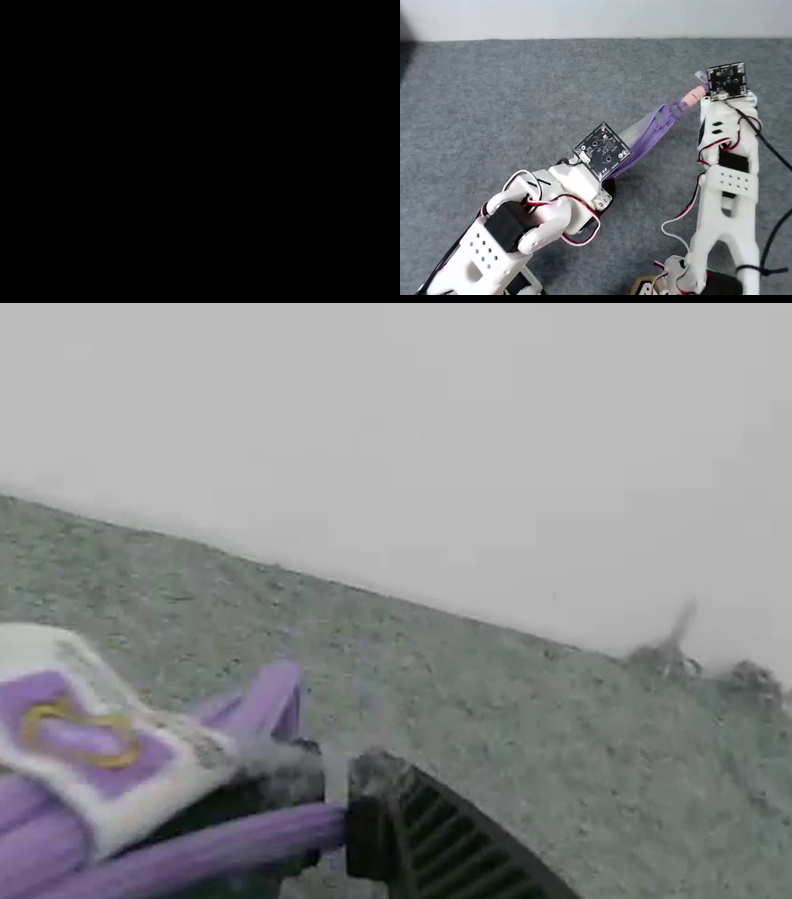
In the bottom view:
The distance from the camera to the surface at x=639, y=503 minus the distance to the white wall seen at x=444, y=349 comes out to 0.074m.
The estimated depth of the surface at x=601, y=471 from the camera is 0.424m.
The depth at the surface at x=481, y=392 is 0.385m.
Measured point to point, the white wall seen at x=444, y=349 and the surface at x=61, y=615 are 0.199m apart.
The surface at x=505, y=449 appears at a camera distance of 0.409m.
Taking depth into account, the surface at x=601, y=471 and the surface at x=505, y=449 are 0.054m apart.
The surface at x=639, y=503 and the surface at x=247, y=630 sit about 0.217m from each other.
Going straight from the surface at x=481, y=392 to the surface at x=657, y=303 covers 0.085m.
